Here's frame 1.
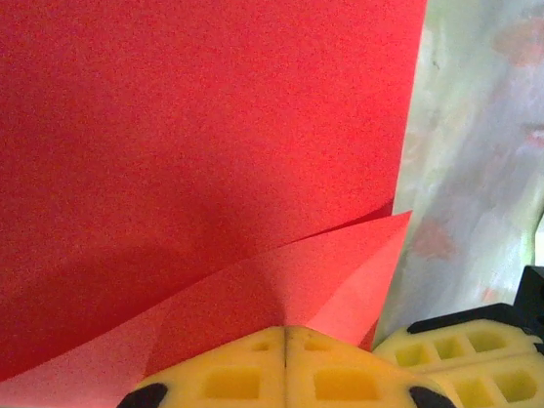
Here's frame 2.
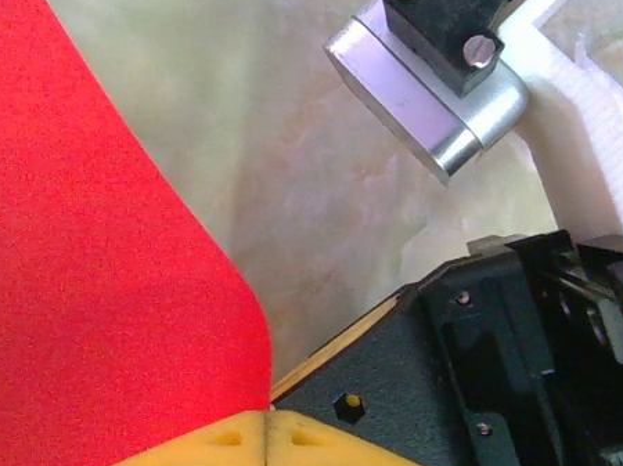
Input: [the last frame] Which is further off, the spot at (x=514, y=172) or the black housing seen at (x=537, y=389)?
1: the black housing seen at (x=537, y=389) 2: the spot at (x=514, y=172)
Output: 2
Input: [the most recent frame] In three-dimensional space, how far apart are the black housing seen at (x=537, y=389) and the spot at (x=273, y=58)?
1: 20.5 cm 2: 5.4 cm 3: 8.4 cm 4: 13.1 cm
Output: 4
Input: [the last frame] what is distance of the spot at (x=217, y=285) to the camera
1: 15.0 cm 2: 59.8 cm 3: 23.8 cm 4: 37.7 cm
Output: 1
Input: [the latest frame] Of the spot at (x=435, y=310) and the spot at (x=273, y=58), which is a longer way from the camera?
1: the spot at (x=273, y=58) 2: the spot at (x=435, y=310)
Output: 1
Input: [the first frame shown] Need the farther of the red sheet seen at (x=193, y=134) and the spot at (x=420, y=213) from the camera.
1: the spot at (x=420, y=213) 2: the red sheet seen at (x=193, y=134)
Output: 1
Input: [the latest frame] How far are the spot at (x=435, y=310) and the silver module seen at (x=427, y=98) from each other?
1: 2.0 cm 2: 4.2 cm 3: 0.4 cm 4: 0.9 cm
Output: 2
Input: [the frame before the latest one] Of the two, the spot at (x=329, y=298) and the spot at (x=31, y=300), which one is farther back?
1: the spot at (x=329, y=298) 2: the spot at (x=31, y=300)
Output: 1
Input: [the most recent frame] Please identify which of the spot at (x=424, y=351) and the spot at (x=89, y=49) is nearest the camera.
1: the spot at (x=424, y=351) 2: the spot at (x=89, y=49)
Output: 1
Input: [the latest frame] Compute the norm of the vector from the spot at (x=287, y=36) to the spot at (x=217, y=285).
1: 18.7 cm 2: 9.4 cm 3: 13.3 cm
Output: 2
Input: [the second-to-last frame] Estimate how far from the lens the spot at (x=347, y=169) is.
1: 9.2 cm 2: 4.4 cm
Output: 1
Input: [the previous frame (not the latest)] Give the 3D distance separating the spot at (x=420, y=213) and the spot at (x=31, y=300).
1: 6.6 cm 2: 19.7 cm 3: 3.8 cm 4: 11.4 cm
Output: 4
